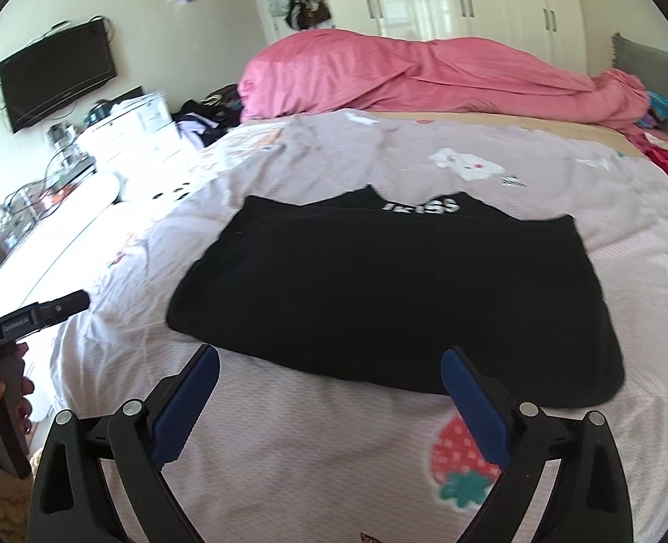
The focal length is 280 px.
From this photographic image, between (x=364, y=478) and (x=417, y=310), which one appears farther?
(x=417, y=310)

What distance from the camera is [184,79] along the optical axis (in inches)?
64.24

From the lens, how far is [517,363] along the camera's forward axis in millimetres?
169

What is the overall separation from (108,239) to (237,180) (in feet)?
1.175

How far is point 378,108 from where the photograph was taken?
0.827m

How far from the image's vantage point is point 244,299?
0.827ft

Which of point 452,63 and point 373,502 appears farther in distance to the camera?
point 452,63

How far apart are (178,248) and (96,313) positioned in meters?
0.168

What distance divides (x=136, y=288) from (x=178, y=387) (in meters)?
0.347

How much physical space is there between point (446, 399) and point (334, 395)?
0.081 metres

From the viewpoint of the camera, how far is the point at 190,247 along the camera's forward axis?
0.375 meters

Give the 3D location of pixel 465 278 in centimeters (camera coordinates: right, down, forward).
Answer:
(11.9, 0.6, 23.6)

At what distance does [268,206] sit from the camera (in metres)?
0.355

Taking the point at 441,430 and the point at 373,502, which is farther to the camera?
the point at 441,430

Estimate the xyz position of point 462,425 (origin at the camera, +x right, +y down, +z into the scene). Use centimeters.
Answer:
(8.8, 10.6, 15.7)

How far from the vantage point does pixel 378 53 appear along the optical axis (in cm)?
72.1

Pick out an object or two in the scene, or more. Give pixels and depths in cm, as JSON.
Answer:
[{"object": "bed", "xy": [333, 475], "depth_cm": 14.4}]

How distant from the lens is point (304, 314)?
0.232 metres
